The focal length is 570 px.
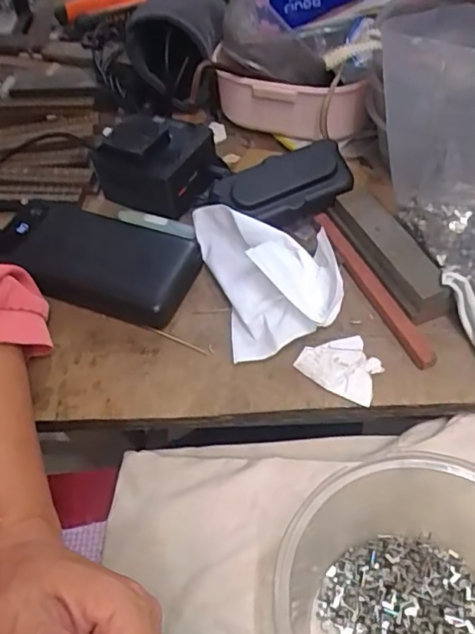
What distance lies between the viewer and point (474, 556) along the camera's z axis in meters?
0.320

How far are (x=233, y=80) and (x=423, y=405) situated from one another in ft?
1.032

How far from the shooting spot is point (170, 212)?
0.449m

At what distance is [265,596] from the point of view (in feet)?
1.049

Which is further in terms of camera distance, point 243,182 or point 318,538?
point 243,182

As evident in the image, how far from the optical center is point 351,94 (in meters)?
0.466

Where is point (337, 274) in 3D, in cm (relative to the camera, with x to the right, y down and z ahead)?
(6.9, -2.9, 39.1)

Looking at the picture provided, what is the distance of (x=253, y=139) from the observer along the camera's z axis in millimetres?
526

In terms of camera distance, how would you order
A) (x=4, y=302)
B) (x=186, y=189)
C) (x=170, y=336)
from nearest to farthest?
1. (x=4, y=302)
2. (x=170, y=336)
3. (x=186, y=189)

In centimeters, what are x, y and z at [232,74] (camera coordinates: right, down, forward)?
(-0.5, -20.7, 48.2)

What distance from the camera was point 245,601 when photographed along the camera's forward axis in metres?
0.317

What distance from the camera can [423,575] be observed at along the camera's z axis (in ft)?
1.045

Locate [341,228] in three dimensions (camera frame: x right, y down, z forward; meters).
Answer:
(0.079, -0.068, 0.433)

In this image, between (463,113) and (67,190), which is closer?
(463,113)

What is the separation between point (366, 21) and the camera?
469 millimetres

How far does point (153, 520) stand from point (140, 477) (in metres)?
0.032

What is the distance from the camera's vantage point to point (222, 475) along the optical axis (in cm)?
36.5

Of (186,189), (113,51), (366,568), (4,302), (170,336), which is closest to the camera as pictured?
(366,568)

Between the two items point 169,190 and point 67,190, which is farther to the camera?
point 67,190

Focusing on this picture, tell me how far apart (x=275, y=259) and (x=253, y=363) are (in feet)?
0.238

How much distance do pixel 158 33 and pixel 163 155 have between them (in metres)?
0.122

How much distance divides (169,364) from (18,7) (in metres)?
1.953

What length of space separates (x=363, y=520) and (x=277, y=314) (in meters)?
0.139
